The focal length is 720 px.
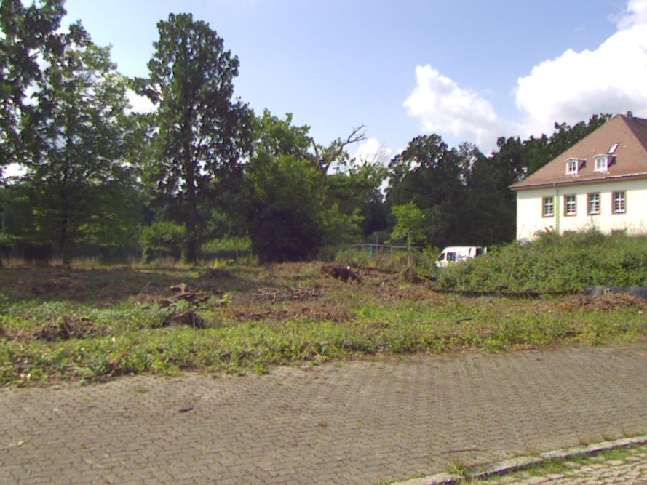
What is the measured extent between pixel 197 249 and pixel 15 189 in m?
25.8

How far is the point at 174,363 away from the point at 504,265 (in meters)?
30.6

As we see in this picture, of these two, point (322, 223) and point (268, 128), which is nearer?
point (322, 223)

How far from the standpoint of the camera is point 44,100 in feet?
173

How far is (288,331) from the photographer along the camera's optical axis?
1233 cm

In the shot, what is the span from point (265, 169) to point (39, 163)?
2495 cm

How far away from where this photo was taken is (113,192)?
1809 inches

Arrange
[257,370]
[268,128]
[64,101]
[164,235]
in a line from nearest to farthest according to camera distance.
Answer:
1. [257,370]
2. [64,101]
3. [164,235]
4. [268,128]

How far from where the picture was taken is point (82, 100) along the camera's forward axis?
46.3 meters

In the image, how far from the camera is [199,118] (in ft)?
215

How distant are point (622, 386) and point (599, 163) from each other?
7282cm

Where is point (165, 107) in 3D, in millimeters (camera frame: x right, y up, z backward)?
(-13423, 11018, -59992)

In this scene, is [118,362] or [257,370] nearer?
[118,362]

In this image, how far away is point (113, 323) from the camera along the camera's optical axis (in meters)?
13.8

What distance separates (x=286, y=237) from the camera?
6420cm

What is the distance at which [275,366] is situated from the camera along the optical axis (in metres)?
9.68

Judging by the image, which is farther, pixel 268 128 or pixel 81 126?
pixel 268 128

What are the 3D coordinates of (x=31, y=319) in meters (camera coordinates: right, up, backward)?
(-5.68, -1.45, -13.44)

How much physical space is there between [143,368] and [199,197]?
5383 centimetres

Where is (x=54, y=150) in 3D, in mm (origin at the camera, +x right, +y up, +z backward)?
(-17731, 5873, -45849)

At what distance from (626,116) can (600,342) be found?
73.0 m

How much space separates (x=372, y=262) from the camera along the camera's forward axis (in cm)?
5105

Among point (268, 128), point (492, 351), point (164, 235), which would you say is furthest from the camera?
point (268, 128)
